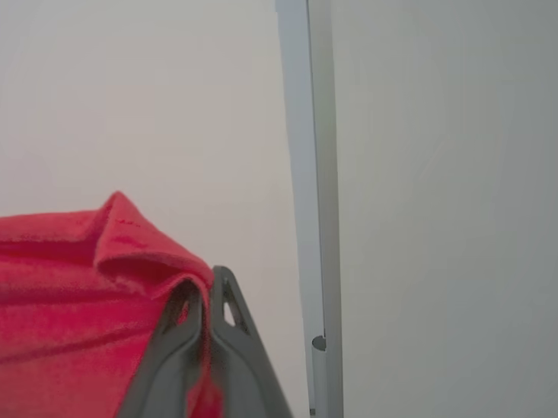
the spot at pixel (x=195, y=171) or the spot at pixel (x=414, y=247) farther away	the spot at pixel (x=414, y=247)
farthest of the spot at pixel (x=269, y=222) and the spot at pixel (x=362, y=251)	the spot at pixel (x=362, y=251)
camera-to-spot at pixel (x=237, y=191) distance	35 cm
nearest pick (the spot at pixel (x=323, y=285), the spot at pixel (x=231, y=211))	the spot at pixel (x=231, y=211)
